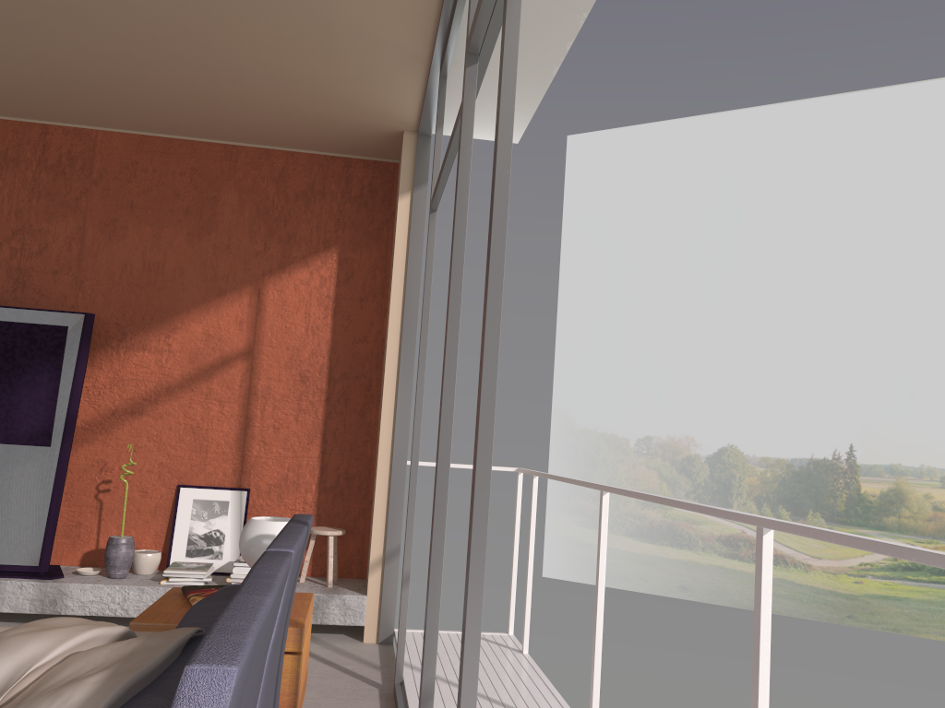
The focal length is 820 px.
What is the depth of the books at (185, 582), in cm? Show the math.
Opposite edges: (159, 581), (209, 583)
Real size ≈ 30.4 cm
Size in pixels = √((209 - 159)² + (583 - 581)²) = 50 px
Distance from the camera = focal length × real size / size in pixels = 820 × 30.4 / 50 = 498.6 cm
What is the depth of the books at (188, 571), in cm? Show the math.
Opposite edges: (164, 570), (213, 571)
Real size ≈ 30.3 cm
Size in pixels = √((213 - 164)² + (571 - 570)²) = 49 px
Distance from the camera = focal length × real size / size in pixels = 820 × 30.3 / 49 = 507.1 cm
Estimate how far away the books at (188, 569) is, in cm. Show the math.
Opposite edges: (163, 570), (212, 572)
Real size ≈ 29.7 cm
Size in pixels = √((212 - 163)² + (572 - 570)²) = 49 px
Distance from the camera = focal length × real size / size in pixels = 820 × 29.7 / 49 = 497.0 cm
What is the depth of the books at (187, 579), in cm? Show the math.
Opposite edges: (164, 578), (212, 580)
Real size ≈ 29.2 cm
Size in pixels = √((212 - 164)² + (580 - 578)²) = 48 px
Distance from the camera = focal length × real size / size in pixels = 820 × 29.2 / 48 = 498.8 cm
